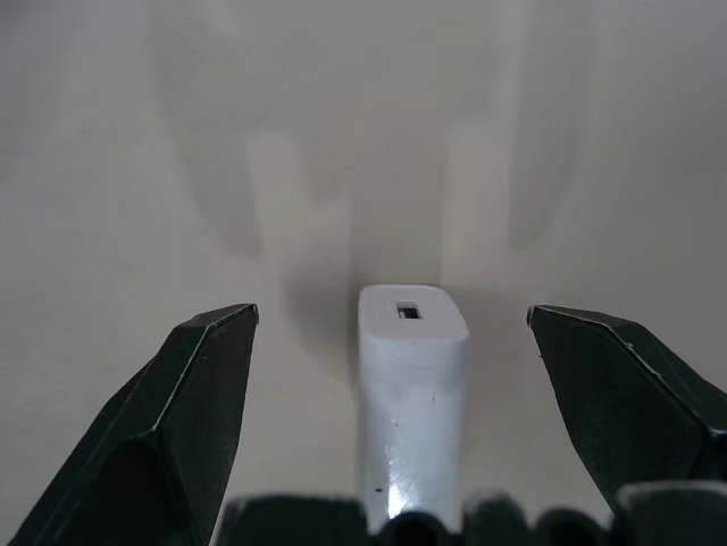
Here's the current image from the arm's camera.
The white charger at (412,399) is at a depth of 9.0 cm.
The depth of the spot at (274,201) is 11.7 cm.
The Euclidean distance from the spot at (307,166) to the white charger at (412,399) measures 6.3 cm.
